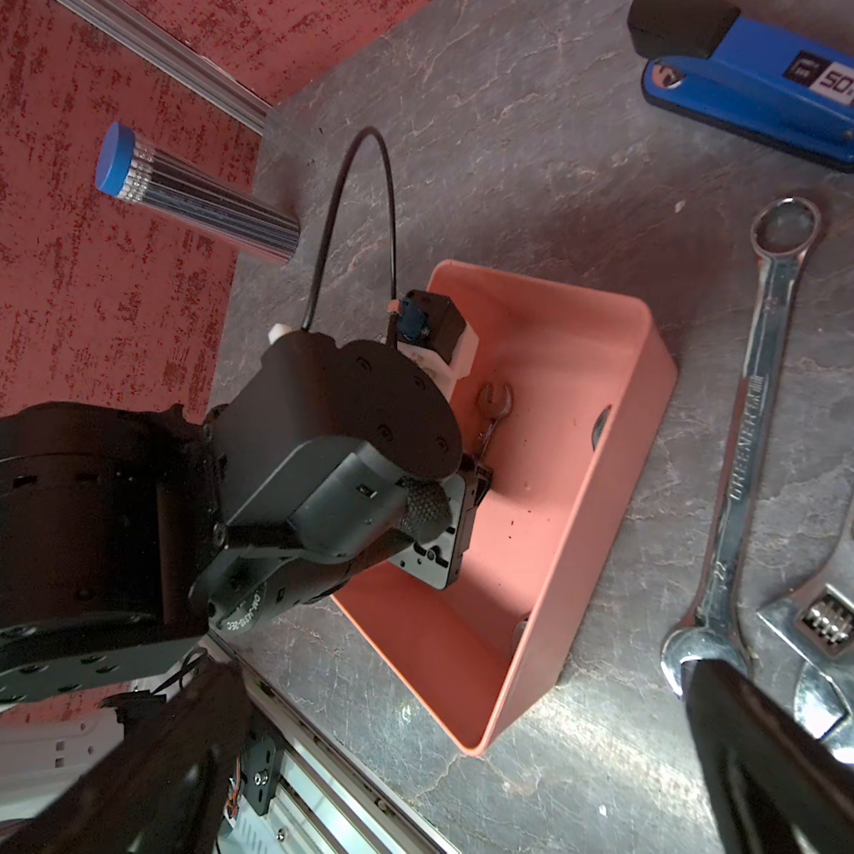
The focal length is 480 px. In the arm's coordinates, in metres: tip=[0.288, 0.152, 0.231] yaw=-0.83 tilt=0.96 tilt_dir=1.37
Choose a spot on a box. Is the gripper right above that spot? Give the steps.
Box: at (635, 385)
Going straight down, the gripper lands at: (722, 611)
Error right in the image ≈ -0.012 m
Error up in the image ≈ 0.101 m
Image right, in the arm's axes = (cos(yaw), sin(yaw)) = (cos(-0.83), sin(-0.83)) = (0.675, -0.738)
Image up, in the arm's axes = (-sin(yaw), cos(yaw)) = (0.738, 0.675)
Move = error right × image right + error up × image up = -0.012 × (0.675, -0.738) + 0.101 × (0.738, 0.675) = (0.066, 0.077) m
Target = tip + move = (0.288, 0.152) + (0.066, 0.077) = (0.354, 0.229) m
Distance to move = √(0.066² + 0.077²) = 0.101 m
Lined up (within 0.02 m)? 0.101 ≥ 0.02, so no
